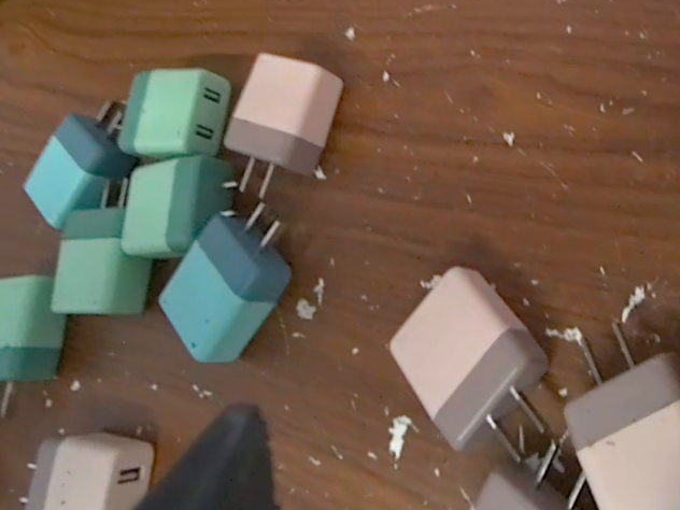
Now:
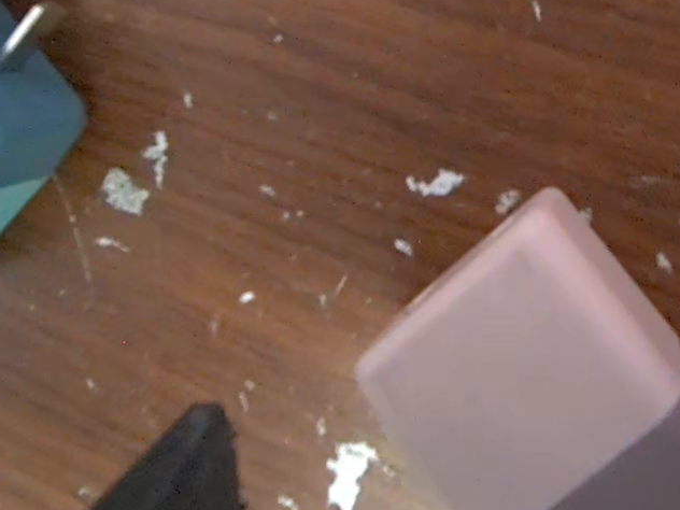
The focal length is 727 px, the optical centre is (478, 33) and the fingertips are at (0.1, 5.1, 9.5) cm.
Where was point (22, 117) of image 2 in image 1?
[269, 268]
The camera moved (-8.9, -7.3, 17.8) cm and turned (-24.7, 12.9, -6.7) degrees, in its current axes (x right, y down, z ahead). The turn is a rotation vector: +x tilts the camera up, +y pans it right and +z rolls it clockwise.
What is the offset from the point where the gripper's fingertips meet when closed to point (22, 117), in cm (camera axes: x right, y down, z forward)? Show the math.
Match in image 1: (269, 268)
Lens distortion: small, but non-square pixels can throw off triangulation
Depth ≈ 13.6 cm
Right of the camera = (x - centre x) · depth / focal length = (22 - 478) · 13.6 / 727 = -8.5 cm
Down from the camera = (y - centre y) · depth / focal length = (117 - 33) · 13.6 / 727 = 1.6 cm
From the fingertips = (right, down, depth) - fingertips = (-8.5, 1.6, 13.6) - (0.1, 5.1, 9.5) = (-8.6, -3.5, 4.1) cm
Would closing now pinch that exact spot? no
